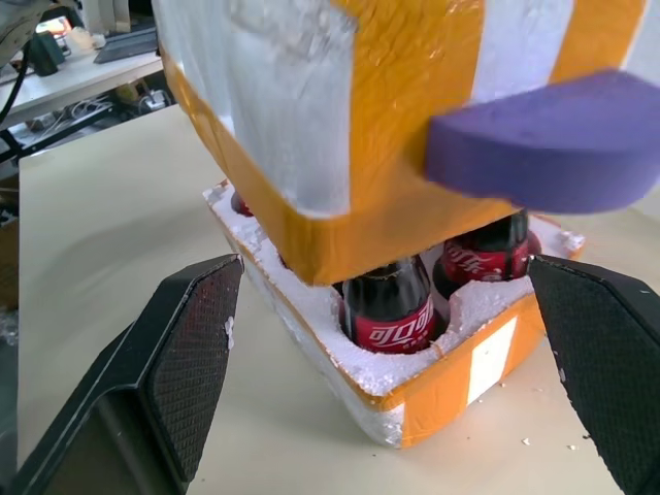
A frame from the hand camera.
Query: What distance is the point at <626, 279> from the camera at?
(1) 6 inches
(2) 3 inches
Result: 2
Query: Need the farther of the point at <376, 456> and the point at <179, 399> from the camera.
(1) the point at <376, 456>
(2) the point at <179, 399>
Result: 1
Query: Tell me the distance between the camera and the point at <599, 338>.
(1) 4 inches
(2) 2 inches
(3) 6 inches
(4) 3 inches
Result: 4
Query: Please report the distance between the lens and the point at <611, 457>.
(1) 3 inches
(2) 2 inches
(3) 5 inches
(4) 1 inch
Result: 1
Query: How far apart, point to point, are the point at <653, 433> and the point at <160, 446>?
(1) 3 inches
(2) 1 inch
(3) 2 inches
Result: 1
